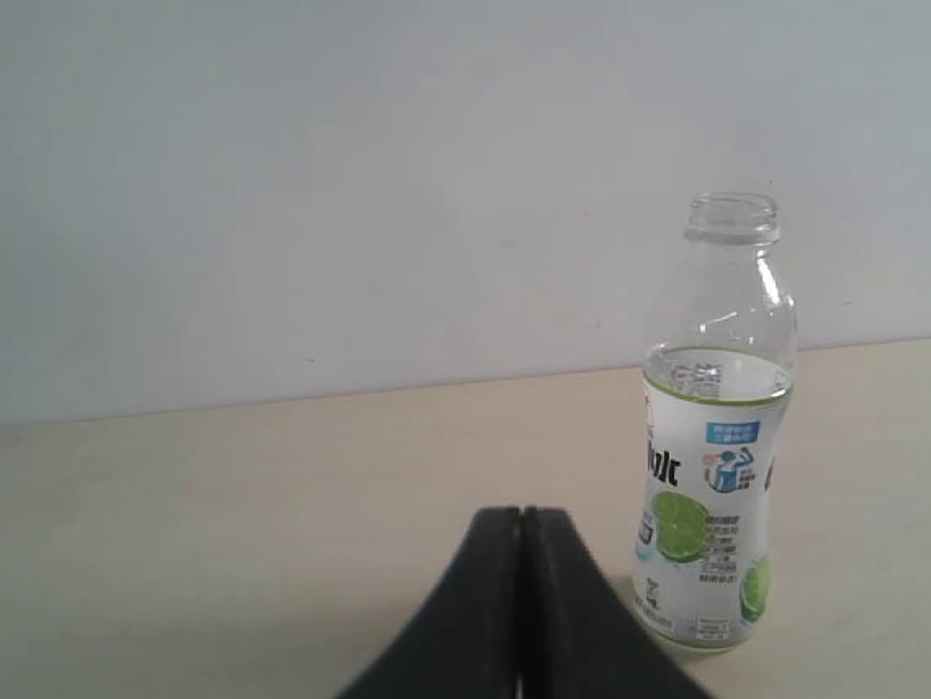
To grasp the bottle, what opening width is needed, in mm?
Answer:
I'd say 60 mm.
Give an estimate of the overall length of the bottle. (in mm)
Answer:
I'd say 222 mm.
